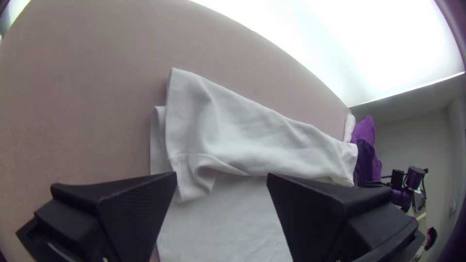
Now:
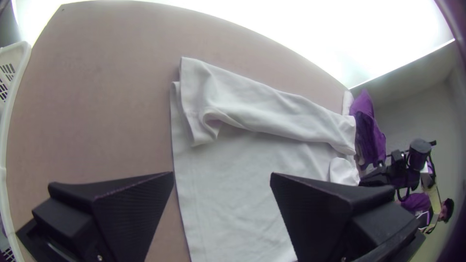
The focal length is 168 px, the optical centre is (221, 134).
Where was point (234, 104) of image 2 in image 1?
[237, 143]
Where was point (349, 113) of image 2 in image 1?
[351, 140]
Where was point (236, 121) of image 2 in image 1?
[238, 168]
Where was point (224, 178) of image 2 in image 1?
[215, 233]
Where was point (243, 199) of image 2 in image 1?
[236, 252]
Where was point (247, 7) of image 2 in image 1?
[259, 9]
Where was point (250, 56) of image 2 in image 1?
[259, 71]
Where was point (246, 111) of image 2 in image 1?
[252, 155]
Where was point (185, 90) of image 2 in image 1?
[172, 122]
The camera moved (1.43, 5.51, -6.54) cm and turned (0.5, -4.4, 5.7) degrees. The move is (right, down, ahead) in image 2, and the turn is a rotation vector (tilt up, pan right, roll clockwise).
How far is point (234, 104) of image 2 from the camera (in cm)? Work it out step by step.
In image 1: (237, 143)
Lens distortion: small
With the camera's turn undone = (237, 143) rotated by (-0.5, 4.4, -5.7) degrees = (251, 142)
Parallax in y = 142 − 104 = 38 px
Pixels from centre = 142 − 134 = 8 px
Depth = (focal length × move down − pixels from centre × move ahead) ÷ parallax = (168 × 5.51 − 8 × (-6.54)) ÷ 38 = (925.68 − (-52.32)) ÷ 38 = 978 ÷ 38 = 25.7 cm
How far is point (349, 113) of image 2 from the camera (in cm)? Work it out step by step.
In image 1: (351, 140)
Lens distortion: too large to triangulate
Depth ≈ 50.3 cm
